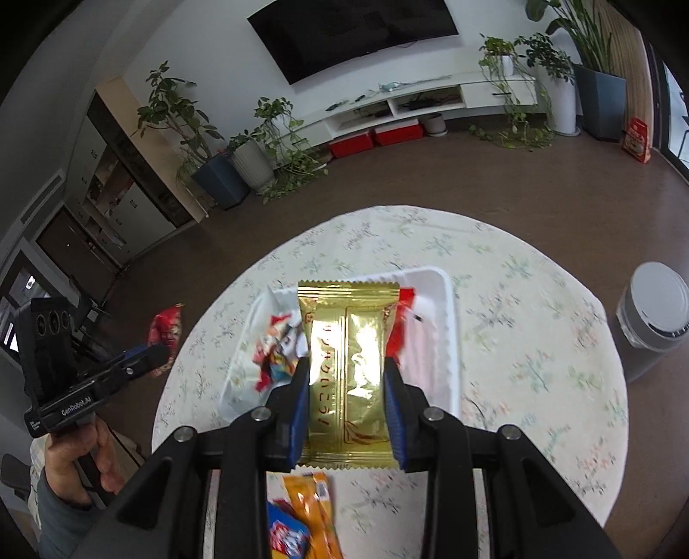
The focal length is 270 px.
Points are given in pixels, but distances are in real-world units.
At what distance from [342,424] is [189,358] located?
441 millimetres

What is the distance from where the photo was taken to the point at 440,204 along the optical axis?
1145mm

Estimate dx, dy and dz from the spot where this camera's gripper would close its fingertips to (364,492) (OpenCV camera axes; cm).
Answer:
(1.6, 14.7, 7.0)

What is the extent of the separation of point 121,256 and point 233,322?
5.034m

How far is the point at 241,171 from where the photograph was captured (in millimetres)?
1958

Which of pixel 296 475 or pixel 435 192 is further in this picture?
pixel 435 192

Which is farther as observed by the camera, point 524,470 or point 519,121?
point 519,121

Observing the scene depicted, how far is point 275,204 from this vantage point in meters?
1.886

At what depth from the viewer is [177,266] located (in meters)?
2.157

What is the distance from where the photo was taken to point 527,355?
0.694ft

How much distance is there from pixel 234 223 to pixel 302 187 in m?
0.691

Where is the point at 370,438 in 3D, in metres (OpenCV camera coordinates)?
(0.010, 0.056, 0.095)

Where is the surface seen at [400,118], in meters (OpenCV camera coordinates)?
(0.379, -1.247, 1.476)

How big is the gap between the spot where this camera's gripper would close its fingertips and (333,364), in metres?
0.028

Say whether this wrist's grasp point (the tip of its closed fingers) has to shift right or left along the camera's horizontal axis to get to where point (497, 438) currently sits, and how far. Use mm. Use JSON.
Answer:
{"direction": "right", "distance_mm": 44}

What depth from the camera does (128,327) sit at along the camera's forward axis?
79.91 inches

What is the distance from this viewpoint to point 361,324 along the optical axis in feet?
0.366

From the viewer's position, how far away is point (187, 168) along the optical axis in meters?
2.092

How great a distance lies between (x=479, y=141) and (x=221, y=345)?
181.5 cm

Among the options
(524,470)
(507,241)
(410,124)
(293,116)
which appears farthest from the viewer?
(293,116)

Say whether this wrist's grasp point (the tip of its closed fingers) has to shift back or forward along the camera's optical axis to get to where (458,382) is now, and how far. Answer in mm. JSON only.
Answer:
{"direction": "forward", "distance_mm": 76}

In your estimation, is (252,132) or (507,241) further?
(252,132)

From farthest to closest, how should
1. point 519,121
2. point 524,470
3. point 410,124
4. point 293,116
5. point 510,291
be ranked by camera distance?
point 293,116 > point 410,124 > point 519,121 > point 510,291 > point 524,470

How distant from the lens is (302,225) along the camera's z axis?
4.980ft

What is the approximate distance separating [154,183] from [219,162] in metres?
1.129

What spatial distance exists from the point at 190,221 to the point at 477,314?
10.918 feet

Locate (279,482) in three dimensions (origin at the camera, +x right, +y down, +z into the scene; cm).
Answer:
(-7.3, 20.2, 23.3)
